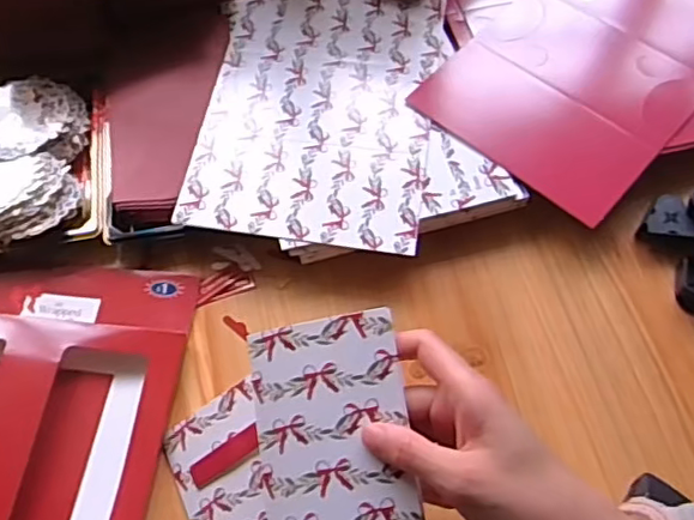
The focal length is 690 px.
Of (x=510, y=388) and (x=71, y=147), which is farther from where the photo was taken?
(x=71, y=147)

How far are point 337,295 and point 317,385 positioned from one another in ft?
0.409

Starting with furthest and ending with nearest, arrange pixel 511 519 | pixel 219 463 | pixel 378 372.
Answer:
pixel 219 463, pixel 378 372, pixel 511 519

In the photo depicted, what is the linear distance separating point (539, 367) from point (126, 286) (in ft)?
0.987

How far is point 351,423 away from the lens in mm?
372

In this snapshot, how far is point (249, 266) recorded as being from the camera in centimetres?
51.2

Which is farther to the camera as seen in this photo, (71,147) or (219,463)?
(71,147)

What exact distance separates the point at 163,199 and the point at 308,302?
0.133m

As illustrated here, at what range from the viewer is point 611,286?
50.0 cm

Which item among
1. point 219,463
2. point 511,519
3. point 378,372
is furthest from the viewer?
point 219,463

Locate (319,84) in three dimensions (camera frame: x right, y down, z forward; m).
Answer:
(-0.022, -0.141, 0.558)

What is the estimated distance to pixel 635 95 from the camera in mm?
556

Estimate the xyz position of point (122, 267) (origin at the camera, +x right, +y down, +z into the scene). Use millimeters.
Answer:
(-169, 6, 517)

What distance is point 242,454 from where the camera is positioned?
41.5 centimetres

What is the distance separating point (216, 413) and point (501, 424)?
0.185 m

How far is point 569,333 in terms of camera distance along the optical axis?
0.482 meters

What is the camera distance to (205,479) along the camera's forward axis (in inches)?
16.58

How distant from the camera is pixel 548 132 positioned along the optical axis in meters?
0.532

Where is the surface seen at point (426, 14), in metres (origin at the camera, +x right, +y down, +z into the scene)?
(0.067, -0.208, 0.595)

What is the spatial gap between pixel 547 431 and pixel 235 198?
10.59 inches

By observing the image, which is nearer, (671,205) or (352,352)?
(352,352)

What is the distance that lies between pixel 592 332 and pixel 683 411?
2.96 inches

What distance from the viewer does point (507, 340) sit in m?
0.480
